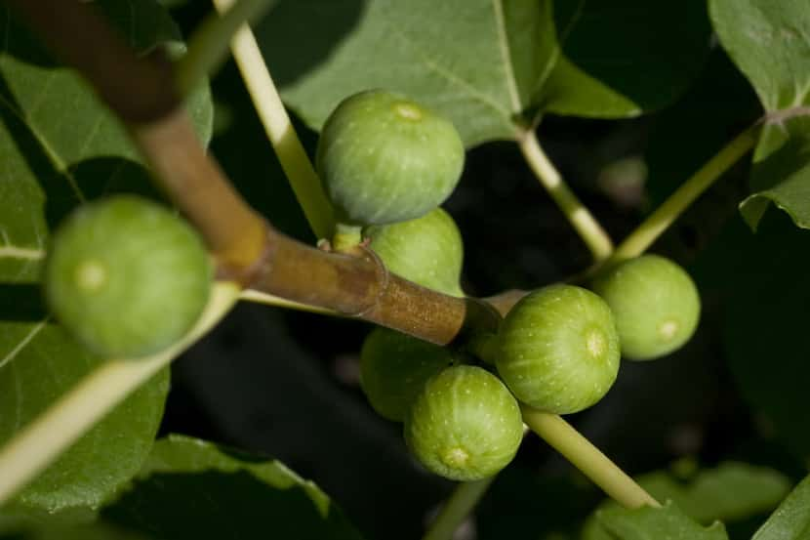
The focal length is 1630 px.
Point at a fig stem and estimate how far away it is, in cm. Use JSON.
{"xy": [685, 196], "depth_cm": 47.2}
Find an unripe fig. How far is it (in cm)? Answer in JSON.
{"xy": [127, 275], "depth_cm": 30.0}
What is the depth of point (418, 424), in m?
0.400
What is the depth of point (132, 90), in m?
0.297
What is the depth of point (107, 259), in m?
0.299
